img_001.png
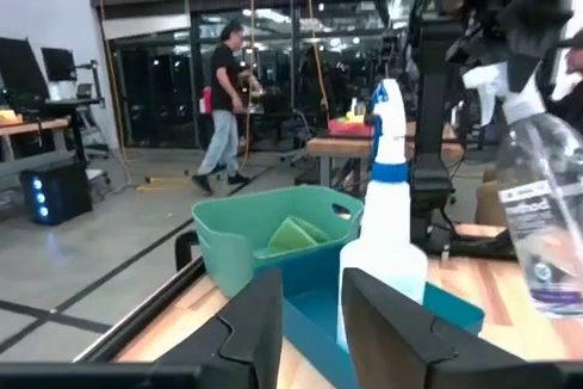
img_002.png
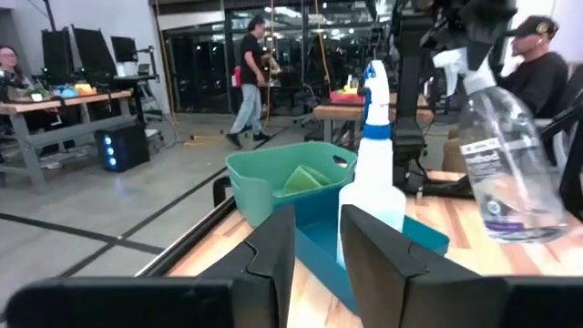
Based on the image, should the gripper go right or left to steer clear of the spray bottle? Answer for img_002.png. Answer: Left
